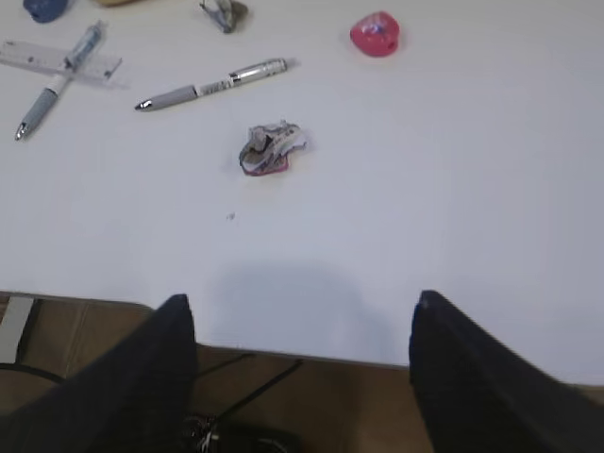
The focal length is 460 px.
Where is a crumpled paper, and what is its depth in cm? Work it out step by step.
Location: (269, 149)
Opposite edges: (240, 154), (306, 140)
Size in the image = sqrt((306 - 240)^2 + (154 - 140)^2) = 67 px
Actual size: about 5.4 cm
Depth = focal length * actual size / size in the image = 460 * 5.4 / 67 = 37.1 cm
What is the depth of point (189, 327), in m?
0.112
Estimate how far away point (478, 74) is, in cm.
39.4
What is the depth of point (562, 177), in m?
0.342
